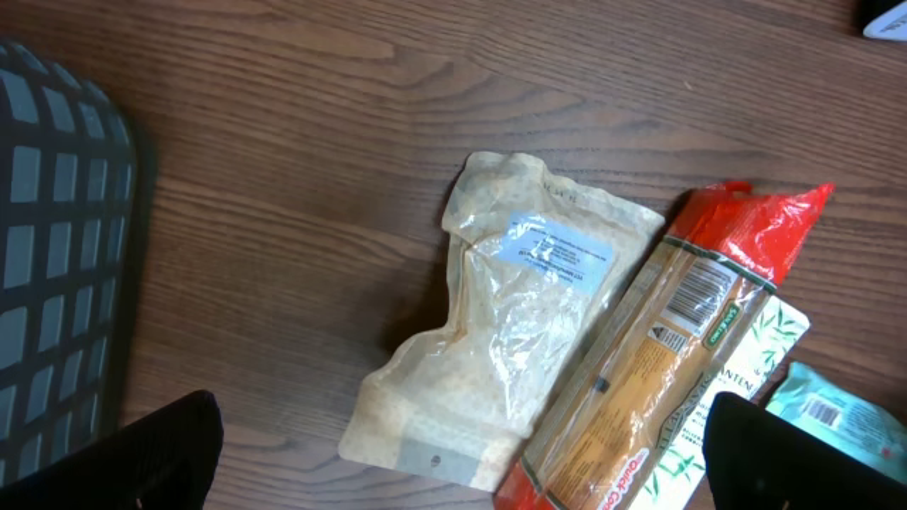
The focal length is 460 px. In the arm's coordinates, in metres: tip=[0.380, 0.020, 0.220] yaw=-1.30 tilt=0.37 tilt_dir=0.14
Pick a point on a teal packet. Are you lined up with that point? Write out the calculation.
Teal packet: pixel (852, 424)
Going straight down, the gripper lands at: (437, 275)
Error right in the image ≈ 0.301 m
Error up in the image ≈ -0.107 m
Image right, in the arm's axes = (cos(yaw), sin(yaw)) = (cos(-1.30), sin(-1.30)) = (0.267, -0.964)
Image up, in the arm's axes = (-sin(yaw), cos(yaw)) = (0.964, 0.267)
Move = error right × image right + error up × image up = 0.301 × (0.267, -0.964) + (-0.107) × (0.964, 0.267) = (-0.023, -0.319) m
New position = tip + move = (0.380, 0.020) + (-0.023, -0.319) = (0.357, -0.299) m
Length of the move = √((-0.023)² + (-0.319)²) = 0.320 m
Lined up (within 0.02 m)? 0.320 ≥ 0.02, so no
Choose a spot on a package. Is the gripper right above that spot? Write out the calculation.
Package: pixel (549, 238)
Going straight down, the gripper lands at: (437, 275)
Error right in the image ≈ 0.068 m
Error up in the image ≈ 0.029 m
Image right, in the arm's axes = (cos(yaw), sin(yaw)) = (cos(-1.30), sin(-1.30)) = (0.267, -0.964)
Image up, in the arm's axes = (-sin(yaw), cos(yaw)) = (0.964, 0.267)
Move = error right × image right + error up × image up = 0.068 × (0.267, -0.964) + 0.029 × (0.964, 0.267) = (0.046, -0.058) m
New position = tip + move = (0.380, 0.020) + (0.046, -0.058) = (0.426, -0.038) m
Length of the move = √(0.046² + (-0.058)²) = 0.074 m
Lined up (within 0.02 m)? 0.074 ≥ 0.02, so no
